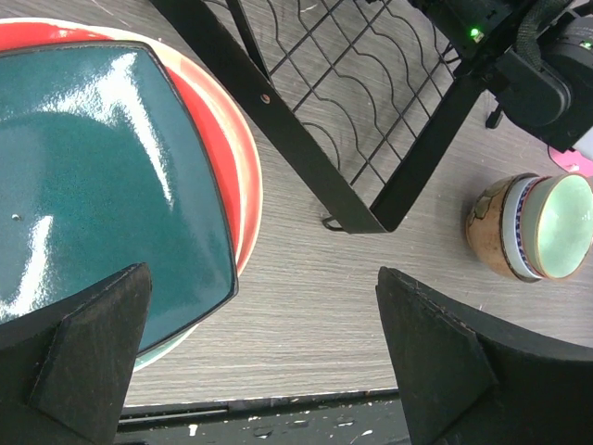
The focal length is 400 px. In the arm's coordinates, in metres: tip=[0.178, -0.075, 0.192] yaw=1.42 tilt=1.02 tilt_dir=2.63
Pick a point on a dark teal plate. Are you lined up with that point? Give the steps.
Dark teal plate: pixel (33, 184)
Where the gripper would land if lowered straight down: (171, 261)
Error right in the image ≈ -0.075 m
Error up in the image ≈ 0.044 m
Image right, in the arm's axes = (cos(yaw), sin(yaw)) = (cos(1.42), sin(1.42)) = (0.150, 0.989)
Image up, in the arm's axes = (-sin(yaw), cos(yaw)) = (-0.989, 0.150)
Move = error right · image right + error up · image up = -0.075 · (0.150, 0.989) + 0.044 · (-0.989, 0.150) = (-0.055, -0.068) m
Goal = tip + move = (0.178, -0.075) + (-0.055, -0.068) = (0.123, -0.143) m
Distance to move = √((-0.055)² + (-0.068)²) = 0.087 m
Lined up (within 0.02 m)? 0.087 ≥ 0.02, so no
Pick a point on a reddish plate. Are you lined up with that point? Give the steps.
Reddish plate: pixel (215, 157)
Where the gripper would land if lowered straight down: (171, 261)
Error right in the image ≈ 0.027 m
Error up in the image ≈ 0.068 m
Image right, in the arm's axes = (cos(yaw), sin(yaw)) = (cos(1.42), sin(1.42)) = (0.150, 0.989)
Image up, in the arm's axes = (-sin(yaw), cos(yaw)) = (-0.989, 0.150)
Move = error right · image right + error up · image up = 0.027 · (0.150, 0.989) + 0.068 · (-0.989, 0.150) = (-0.063, 0.037) m
Goal = tip + move = (0.178, -0.075) + (-0.063, 0.037) = (0.115, -0.038) m
Distance to move = √((-0.063)² + 0.037²) = 0.073 m
Lined up (within 0.02 m)? 0.073 ≥ 0.02, so no
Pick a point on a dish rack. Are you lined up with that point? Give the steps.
Dish rack: pixel (294, 139)
Where the gripper would land if lowered straight down: (171, 261)
Error right in the image ≈ 0.101 m
Error up in the image ≈ 0.093 m
Image right, in the arm's axes = (cos(yaw), sin(yaw)) = (cos(1.42), sin(1.42)) = (0.150, 0.989)
Image up, in the arm's axes = (-sin(yaw), cos(yaw)) = (-0.989, 0.150)
Move = error right · image right + error up · image up = 0.101 · (0.150, 0.989) + 0.093 · (-0.989, 0.150) = (-0.077, 0.114) m
Goal = tip + move = (0.178, -0.075) + (-0.077, 0.114) = (0.101, 0.039) m
Distance to move = √((-0.077)² + 0.114²) = 0.138 m
Lined up (within 0.02 m)? 0.138 ≥ 0.02, so no
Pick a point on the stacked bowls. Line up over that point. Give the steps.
Stacked bowls: pixel (534, 227)
Where the gripper would land if lowered straight down: (171, 261)
Error right in the image ≈ 0.374 m
Error up in the image ≈ 0.028 m
Image right, in the arm's axes = (cos(yaw), sin(yaw)) = (cos(1.42), sin(1.42)) = (0.150, 0.989)
Image up, in the arm's axes = (-sin(yaw), cos(yaw)) = (-0.989, 0.150)
Move = error right · image right + error up · image up = 0.374 · (0.150, 0.989) + 0.028 · (-0.989, 0.150) = (0.028, 0.374) m
Goal = tip + move = (0.178, -0.075) + (0.028, 0.374) = (0.206, 0.299) m
Distance to move = √(0.028² + 0.374²) = 0.375 m
Already lined up (within 0.02 m)? 0.375 ≥ 0.02, so no
